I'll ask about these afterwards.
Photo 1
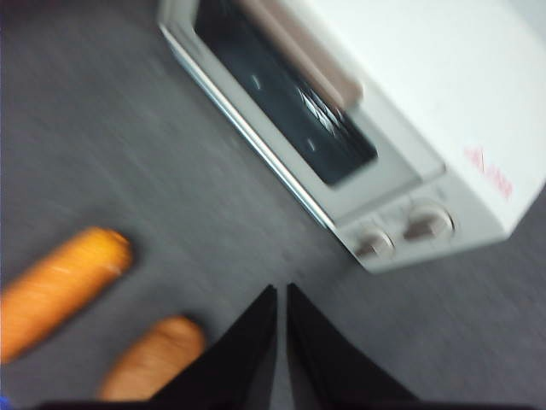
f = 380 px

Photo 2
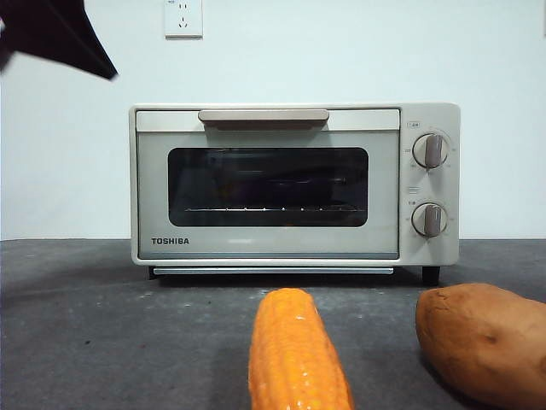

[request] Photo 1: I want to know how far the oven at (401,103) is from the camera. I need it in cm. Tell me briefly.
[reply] It's 26.7 centimetres away.
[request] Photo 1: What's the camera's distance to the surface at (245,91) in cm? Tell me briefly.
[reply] The camera is 39.2 centimetres from the surface at (245,91).
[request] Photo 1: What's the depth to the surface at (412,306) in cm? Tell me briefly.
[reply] Maybe 45.9 centimetres.
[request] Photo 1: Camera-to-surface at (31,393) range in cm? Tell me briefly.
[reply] Close to 30.1 centimetres.
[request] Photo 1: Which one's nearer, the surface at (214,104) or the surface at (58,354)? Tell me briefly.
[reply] The surface at (58,354).
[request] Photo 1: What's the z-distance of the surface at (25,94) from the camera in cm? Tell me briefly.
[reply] About 37.5 centimetres from the camera.
